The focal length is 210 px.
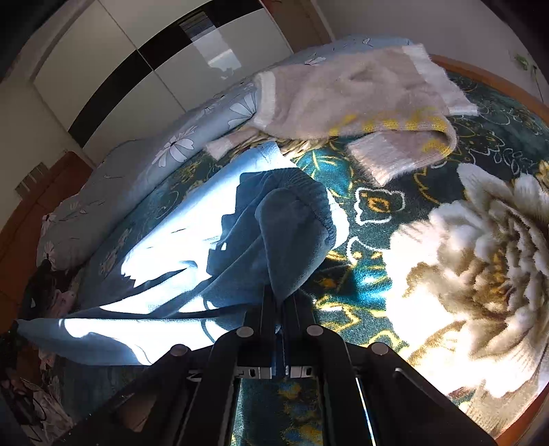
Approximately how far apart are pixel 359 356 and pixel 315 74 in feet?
1.23

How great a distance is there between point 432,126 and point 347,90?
150mm

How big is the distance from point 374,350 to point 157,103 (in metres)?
1.96

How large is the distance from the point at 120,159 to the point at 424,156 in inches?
61.93

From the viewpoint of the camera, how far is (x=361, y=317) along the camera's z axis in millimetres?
128

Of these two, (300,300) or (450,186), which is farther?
(450,186)

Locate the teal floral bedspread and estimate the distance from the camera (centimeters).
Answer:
[374, 274], 14.0 centimeters

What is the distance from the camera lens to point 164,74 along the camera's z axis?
1.14m

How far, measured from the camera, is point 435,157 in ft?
0.51

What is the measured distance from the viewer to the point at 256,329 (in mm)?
85

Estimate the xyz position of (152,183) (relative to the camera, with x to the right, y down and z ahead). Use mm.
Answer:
(-365, -160, 546)

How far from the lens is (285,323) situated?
9.1 centimetres

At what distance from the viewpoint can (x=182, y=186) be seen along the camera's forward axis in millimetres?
441

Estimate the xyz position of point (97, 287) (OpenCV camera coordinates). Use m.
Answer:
(-0.495, 0.145, 0.426)

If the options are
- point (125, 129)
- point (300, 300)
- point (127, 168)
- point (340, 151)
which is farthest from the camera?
point (125, 129)

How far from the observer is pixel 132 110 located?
1250 mm

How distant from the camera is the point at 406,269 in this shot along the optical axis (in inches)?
5.08

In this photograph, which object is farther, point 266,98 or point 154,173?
point 154,173
